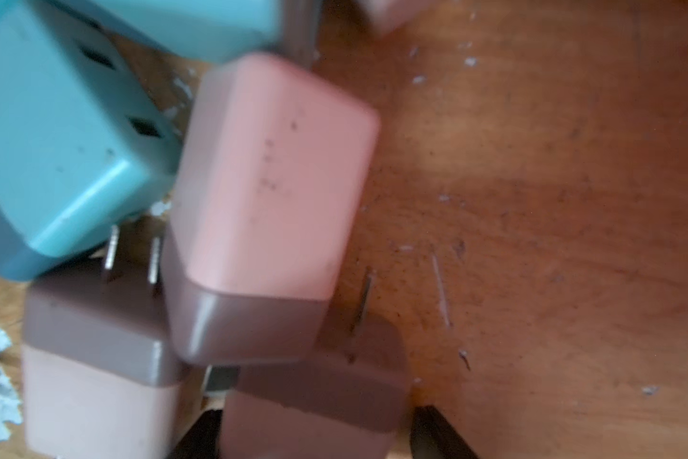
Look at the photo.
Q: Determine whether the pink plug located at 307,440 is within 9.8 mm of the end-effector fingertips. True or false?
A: false
